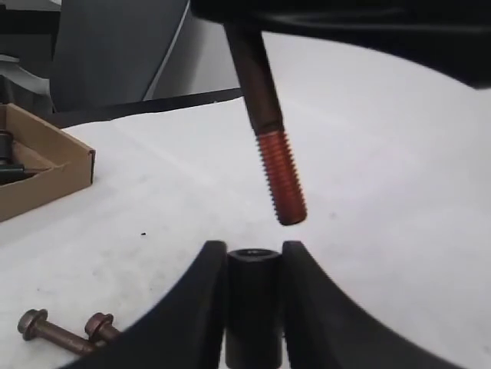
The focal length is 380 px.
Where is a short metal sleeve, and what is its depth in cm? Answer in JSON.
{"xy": [253, 304], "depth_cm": 10.3}
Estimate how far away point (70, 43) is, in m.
1.033
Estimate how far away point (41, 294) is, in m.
0.276
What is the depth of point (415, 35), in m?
0.081
